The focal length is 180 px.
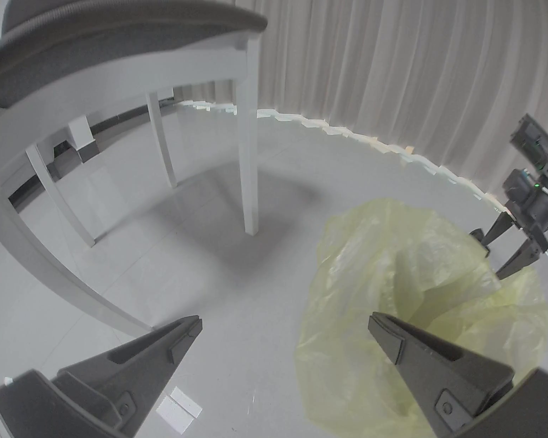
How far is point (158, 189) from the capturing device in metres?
0.60

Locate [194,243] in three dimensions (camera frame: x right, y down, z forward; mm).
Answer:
(-199, 61, 439)

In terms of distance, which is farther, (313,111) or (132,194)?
(313,111)

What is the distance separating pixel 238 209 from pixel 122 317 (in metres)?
0.40

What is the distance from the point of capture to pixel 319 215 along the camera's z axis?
54.2 centimetres

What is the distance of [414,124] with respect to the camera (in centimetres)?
90.8

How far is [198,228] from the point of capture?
477mm

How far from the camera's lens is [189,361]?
25.3 centimetres

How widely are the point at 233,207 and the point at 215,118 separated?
1.08 metres

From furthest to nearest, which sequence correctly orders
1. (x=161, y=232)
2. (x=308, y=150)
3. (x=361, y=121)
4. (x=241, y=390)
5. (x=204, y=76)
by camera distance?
(x=361, y=121), (x=308, y=150), (x=161, y=232), (x=241, y=390), (x=204, y=76)

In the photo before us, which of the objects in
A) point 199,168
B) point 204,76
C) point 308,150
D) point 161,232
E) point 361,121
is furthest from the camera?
point 361,121

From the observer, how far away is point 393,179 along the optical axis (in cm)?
76.2

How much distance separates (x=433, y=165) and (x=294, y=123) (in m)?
1.00

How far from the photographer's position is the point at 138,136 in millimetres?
1034

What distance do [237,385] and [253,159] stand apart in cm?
40.1

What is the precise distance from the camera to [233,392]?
223 millimetres

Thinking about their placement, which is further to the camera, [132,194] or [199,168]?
[199,168]

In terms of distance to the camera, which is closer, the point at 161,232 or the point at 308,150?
the point at 161,232

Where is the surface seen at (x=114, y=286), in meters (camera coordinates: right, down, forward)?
(-0.375, 0.152, 0.332)

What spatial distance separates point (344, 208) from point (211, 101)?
5.594 ft

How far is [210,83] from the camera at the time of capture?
4.778 ft

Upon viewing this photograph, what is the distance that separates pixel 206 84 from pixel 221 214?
1.67 metres

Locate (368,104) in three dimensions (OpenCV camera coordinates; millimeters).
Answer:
(591, -729, 971)
